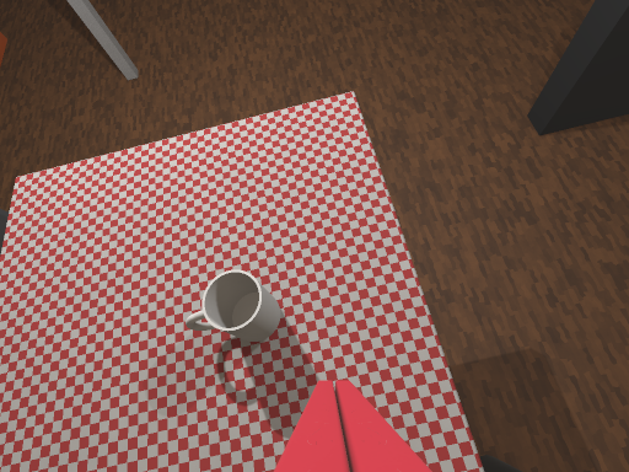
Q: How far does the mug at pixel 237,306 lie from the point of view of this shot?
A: 48.4 centimeters.
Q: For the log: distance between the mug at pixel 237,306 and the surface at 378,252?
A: 21.1 centimeters.
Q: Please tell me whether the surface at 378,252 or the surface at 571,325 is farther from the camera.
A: The surface at 571,325.
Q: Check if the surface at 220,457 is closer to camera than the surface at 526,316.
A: Yes.
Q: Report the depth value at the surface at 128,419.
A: 44.7 centimeters.
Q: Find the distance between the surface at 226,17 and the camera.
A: 202.9 centimeters.
